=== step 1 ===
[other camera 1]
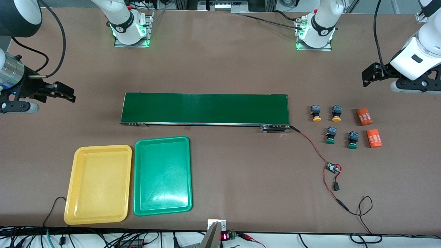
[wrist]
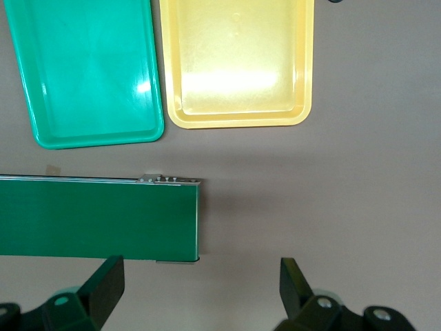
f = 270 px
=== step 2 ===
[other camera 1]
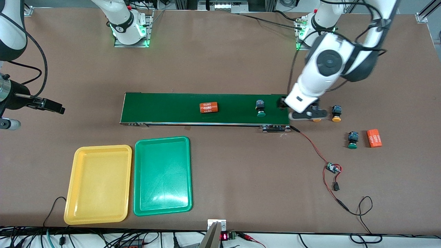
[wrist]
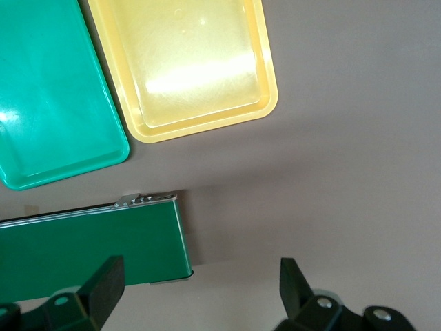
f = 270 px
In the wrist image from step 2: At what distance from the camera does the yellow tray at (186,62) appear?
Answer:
18.2 inches
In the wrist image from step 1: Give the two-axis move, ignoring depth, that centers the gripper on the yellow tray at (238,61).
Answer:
right by 1.8 inches / up by 8.5 inches
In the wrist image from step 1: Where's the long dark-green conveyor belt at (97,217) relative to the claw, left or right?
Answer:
left
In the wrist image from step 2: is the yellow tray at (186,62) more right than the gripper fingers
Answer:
nope
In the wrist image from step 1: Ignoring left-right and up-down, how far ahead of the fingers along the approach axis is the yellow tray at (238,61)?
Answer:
14.2 inches
